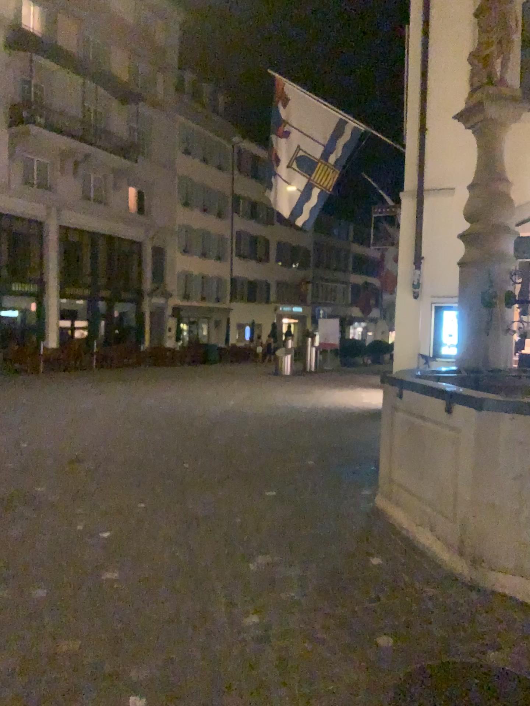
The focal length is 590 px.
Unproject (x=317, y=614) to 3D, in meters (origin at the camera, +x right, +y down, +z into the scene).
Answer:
(0.29, 1.45, 3.19)

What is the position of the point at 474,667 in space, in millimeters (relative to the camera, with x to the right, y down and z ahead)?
(960, 1467, 2699)

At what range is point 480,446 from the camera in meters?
3.50

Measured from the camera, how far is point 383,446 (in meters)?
4.82

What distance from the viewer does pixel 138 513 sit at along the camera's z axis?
462cm

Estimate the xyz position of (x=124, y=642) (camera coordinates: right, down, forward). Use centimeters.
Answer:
(-69, 147, 292)

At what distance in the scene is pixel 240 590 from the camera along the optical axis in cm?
347

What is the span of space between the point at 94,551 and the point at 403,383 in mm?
2531

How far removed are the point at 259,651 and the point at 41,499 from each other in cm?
261

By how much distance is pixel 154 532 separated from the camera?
14.1 feet

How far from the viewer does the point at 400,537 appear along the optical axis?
13.7ft

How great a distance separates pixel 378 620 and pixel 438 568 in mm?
748

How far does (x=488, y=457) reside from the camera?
11.3ft

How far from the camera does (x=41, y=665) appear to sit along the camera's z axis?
2695mm

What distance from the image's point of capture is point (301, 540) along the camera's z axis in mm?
4141
